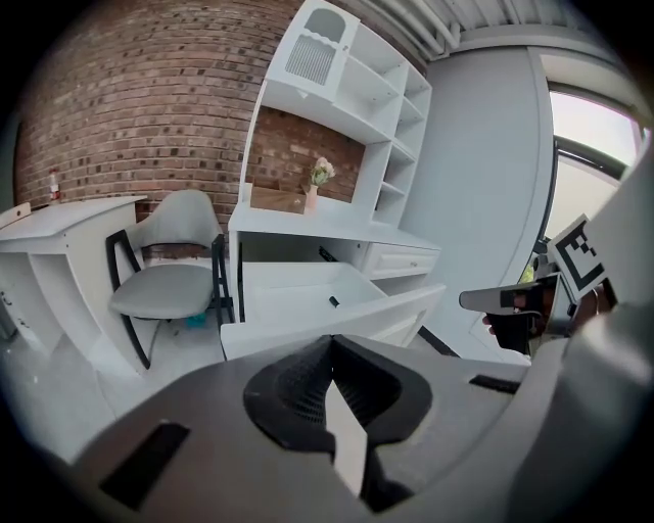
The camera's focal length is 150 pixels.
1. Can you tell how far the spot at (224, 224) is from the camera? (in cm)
About 80.0 centimetres
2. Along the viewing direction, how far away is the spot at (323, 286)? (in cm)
About 47.6 centimetres
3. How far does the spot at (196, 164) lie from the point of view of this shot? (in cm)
About 58.8 centimetres
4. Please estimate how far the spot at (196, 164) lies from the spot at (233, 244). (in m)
About 0.732 metres
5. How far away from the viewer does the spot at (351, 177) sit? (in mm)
About 1044 millimetres
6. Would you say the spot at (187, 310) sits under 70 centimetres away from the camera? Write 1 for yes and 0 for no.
1
